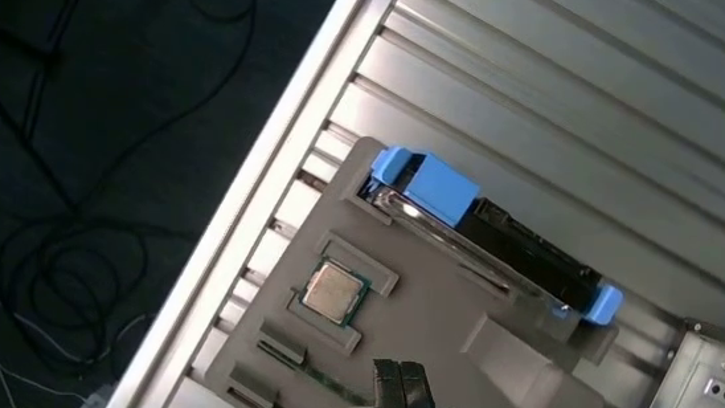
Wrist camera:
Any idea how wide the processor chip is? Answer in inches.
roughly 1.4 inches
